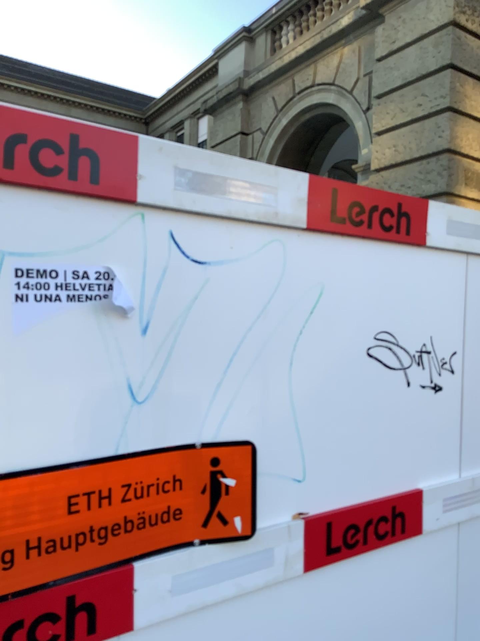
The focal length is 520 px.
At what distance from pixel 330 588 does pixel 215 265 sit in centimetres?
101

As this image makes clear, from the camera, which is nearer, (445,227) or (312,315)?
(312,315)

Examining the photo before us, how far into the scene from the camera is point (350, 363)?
1.60m

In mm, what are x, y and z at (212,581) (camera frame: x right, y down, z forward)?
(-66, 664, 1299)

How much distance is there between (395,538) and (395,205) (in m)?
1.07

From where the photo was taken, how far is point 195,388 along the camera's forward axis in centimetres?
129

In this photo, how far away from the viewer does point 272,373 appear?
1417 mm

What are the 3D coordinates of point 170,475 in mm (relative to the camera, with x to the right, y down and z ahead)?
(-162, 382, 1231)

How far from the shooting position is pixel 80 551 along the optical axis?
1104mm

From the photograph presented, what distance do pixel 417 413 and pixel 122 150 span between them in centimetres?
126

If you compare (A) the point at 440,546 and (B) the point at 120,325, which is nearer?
(B) the point at 120,325

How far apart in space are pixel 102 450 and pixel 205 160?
73 cm

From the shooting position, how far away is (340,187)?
1.57m

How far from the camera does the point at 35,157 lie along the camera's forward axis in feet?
3.48

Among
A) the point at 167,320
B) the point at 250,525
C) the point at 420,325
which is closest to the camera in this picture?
the point at 167,320

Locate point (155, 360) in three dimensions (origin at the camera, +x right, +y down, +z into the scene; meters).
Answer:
(-0.20, 0.11, 1.24)

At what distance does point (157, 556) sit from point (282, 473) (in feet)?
1.31

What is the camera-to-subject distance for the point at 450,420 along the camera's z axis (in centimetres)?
187

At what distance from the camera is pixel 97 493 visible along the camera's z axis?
3.73 feet

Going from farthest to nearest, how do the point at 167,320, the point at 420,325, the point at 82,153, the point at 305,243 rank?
the point at 420,325
the point at 305,243
the point at 167,320
the point at 82,153

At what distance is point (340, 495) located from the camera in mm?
1566

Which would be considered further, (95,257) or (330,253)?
(330,253)

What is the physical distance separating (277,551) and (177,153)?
1070 millimetres
